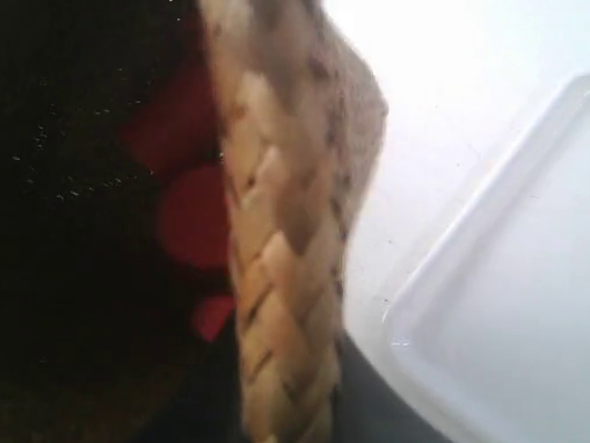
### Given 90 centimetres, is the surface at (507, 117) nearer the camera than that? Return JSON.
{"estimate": true}

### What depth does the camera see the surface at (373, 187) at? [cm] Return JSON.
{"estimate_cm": 41.5}

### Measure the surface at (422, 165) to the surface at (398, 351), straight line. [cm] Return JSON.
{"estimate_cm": 13.9}

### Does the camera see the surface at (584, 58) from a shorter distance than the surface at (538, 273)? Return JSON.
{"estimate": false}

